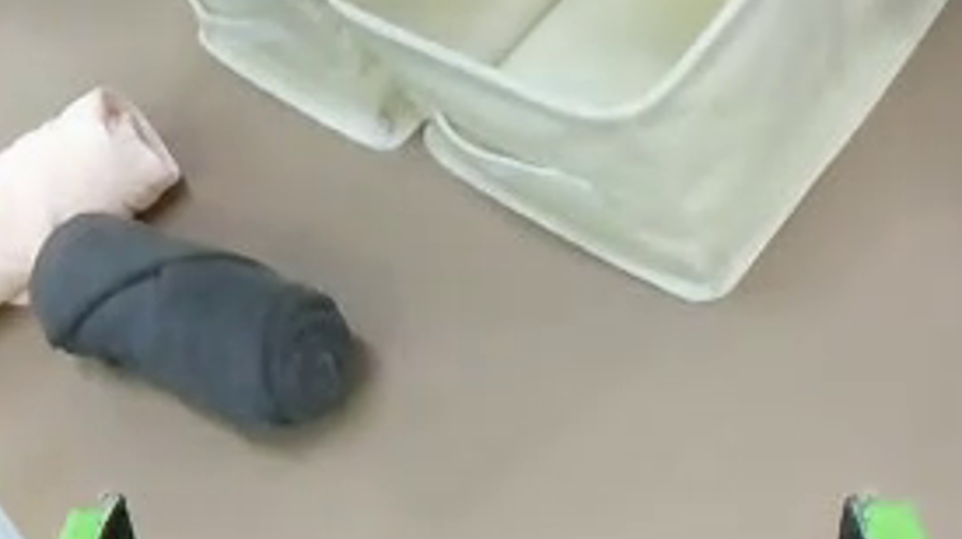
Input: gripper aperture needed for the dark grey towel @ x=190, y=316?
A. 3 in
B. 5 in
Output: A. 3 in
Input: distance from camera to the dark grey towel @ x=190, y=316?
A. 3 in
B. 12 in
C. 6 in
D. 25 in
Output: D. 25 in
